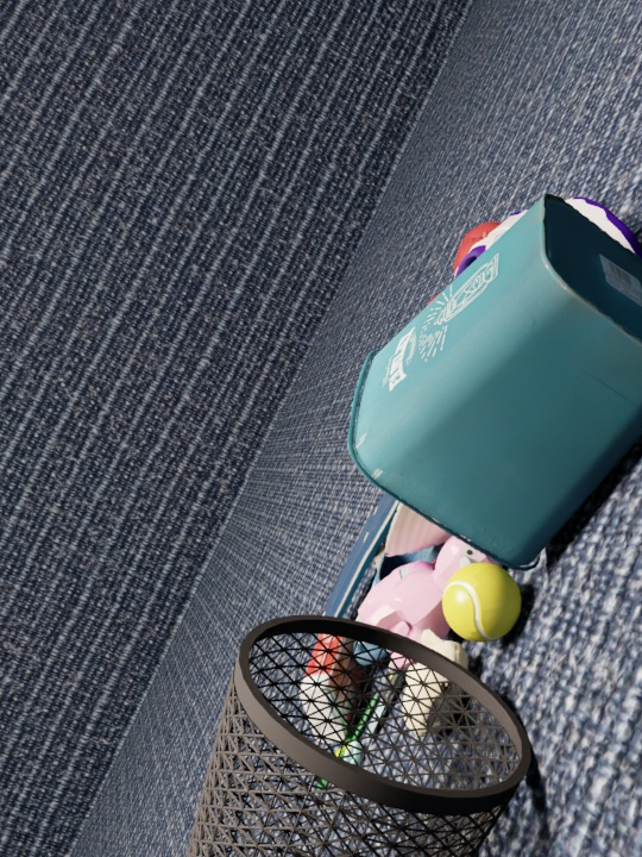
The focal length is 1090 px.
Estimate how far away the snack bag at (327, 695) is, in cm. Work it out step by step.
Opposite edges: (343, 637), (316, 736)
True size ≈ 10.9 cm
Size in the image = √((343 − 316)² + (736 − 637)²) = 103 px
Distance from the camera = focal length × true size ÷ size in the image = 1090 × 10.9 ÷ 103 = 115.3 cm
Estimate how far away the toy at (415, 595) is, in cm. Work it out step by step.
Opposite edges: (452, 537), (395, 633)
True size ≈ 10.5 cm
Size in the image = √((452 − 395)² + (633 − 537)²) = 112 px
Distance from the camera = focal length × true size ÷ size in the image = 1090 × 10.5 ÷ 112 = 102.2 cm
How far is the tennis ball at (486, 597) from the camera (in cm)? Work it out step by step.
Opposite edges: (441, 601), (521, 601)
True size ≈ 6.6 cm
Size in the image = 521 − 441 = 80 px
Distance from the camera = focal length × true size ÷ size in the image = 1090 × 6.6 ÷ 80 = 89.9 cm
